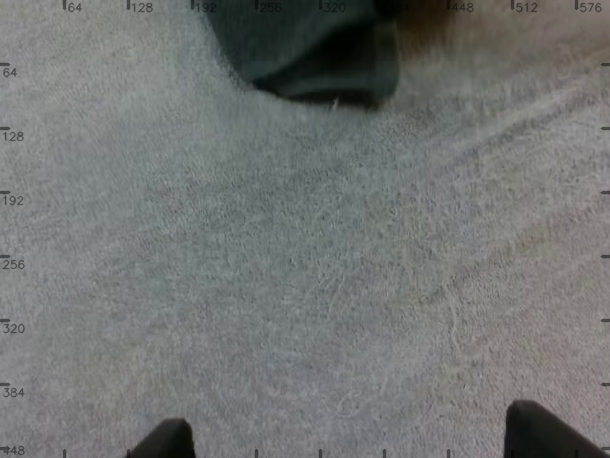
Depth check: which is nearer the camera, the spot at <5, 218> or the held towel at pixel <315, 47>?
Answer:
I'd say the spot at <5, 218>.
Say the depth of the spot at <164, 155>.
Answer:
Looks like 37.0 centimeters.
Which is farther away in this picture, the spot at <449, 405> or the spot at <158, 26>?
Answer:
It's the spot at <158, 26>.
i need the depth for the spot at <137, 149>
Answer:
Maybe 36.9 centimeters.
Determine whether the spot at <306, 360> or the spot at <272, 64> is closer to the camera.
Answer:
The spot at <306, 360> is closer to the camera.
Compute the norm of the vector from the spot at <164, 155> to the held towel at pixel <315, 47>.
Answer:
I'd say 12.7 centimeters.
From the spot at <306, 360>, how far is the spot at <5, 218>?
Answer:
Around 19.4 centimeters.
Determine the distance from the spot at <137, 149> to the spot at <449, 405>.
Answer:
My estimate is 24.5 centimeters.
